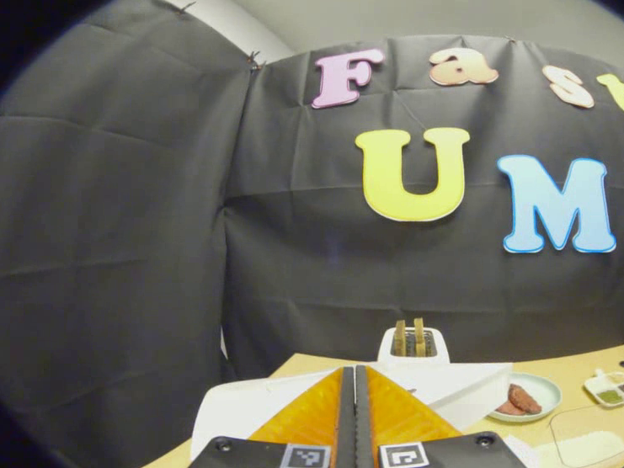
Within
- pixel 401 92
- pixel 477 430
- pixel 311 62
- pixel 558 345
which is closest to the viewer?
pixel 477 430

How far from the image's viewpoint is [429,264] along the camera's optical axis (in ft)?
2.272

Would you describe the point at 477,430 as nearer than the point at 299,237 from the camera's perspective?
Yes

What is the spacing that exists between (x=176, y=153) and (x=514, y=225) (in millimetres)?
1045

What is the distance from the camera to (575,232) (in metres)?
0.493

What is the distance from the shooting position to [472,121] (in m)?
0.672

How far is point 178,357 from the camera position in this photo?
70.4 cm

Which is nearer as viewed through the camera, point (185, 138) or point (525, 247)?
point (525, 247)

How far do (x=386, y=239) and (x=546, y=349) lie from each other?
65.1 centimetres

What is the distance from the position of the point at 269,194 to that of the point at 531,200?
2.723ft

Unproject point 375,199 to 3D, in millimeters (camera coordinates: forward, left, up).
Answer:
(778, -185, 117)

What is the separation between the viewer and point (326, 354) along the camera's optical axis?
80.2cm

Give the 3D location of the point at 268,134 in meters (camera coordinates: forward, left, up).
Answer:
(0.967, 0.177, 0.436)

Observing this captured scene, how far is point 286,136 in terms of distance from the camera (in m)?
0.945

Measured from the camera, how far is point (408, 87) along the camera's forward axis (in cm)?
78.5

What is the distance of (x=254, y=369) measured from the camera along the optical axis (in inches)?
35.91

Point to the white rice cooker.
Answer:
[474,387]

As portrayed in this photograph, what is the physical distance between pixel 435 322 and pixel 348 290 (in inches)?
11.17
